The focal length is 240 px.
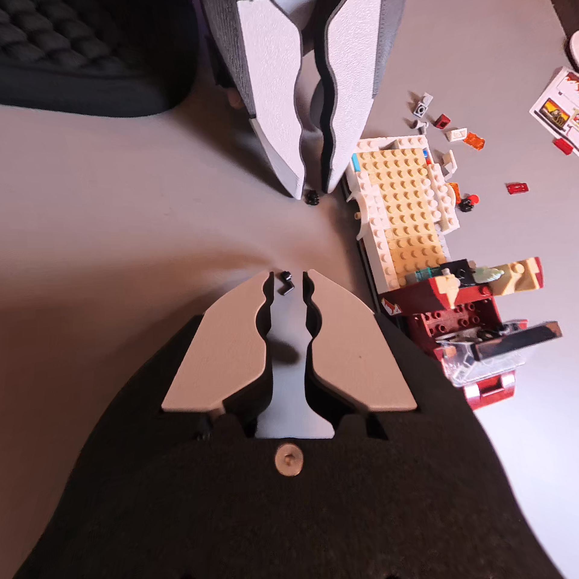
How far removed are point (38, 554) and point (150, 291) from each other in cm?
12.2

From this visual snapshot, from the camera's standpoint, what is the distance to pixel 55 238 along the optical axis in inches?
5.65

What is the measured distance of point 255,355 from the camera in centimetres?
7.8

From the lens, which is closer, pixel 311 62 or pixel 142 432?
pixel 142 432

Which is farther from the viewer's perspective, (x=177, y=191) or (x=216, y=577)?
(x=177, y=191)

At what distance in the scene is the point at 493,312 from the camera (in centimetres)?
14.3

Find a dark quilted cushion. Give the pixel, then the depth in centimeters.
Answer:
[62,47], 14.4 centimeters

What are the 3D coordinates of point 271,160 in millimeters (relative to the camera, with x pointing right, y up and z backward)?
(-11, 78, -146)

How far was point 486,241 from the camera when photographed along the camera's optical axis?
0.633 feet

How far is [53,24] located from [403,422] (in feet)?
0.89

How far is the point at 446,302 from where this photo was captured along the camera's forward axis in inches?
4.43

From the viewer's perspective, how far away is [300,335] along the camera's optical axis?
15.7 cm

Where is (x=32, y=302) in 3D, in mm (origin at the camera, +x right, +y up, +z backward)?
(-144, -7, -136)

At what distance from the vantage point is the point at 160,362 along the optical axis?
7.5 cm

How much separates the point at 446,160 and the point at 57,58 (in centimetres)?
27.0

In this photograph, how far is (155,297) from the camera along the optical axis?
0.15 m

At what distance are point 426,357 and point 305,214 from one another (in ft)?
0.41

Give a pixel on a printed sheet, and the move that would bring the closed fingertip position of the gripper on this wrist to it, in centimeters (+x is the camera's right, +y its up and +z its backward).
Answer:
(557, 112), offset (25.6, 16.0, -8.7)

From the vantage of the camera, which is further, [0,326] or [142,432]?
[0,326]
